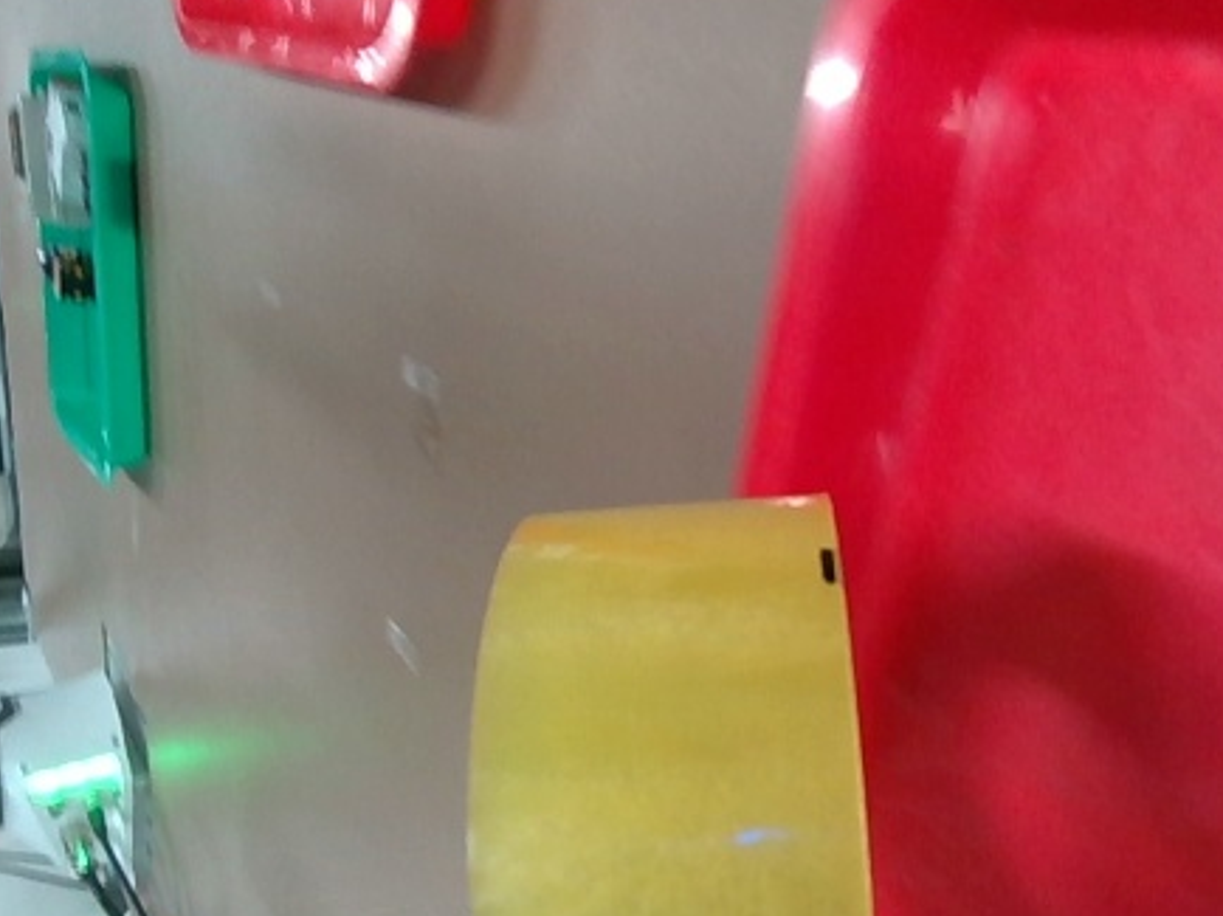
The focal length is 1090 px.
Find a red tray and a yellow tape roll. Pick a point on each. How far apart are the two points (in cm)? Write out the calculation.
Red tray: pixel (1221, 362), depth ≈ 20.2 cm
Yellow tape roll: pixel (669, 830), depth ≈ 12.5 cm
Difference in the image plane ≈ 11.8 cm
Depth difference = 20.2 - 12.5 = 7.7 cm
Straight-line distance = sqrt(difference in the image plane^2 + depth difference^2) = sqrt(11.8^2 + 7.7^2) = 14.1 cm
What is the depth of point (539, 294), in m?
0.388
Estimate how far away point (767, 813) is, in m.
0.125
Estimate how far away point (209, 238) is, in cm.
69.2
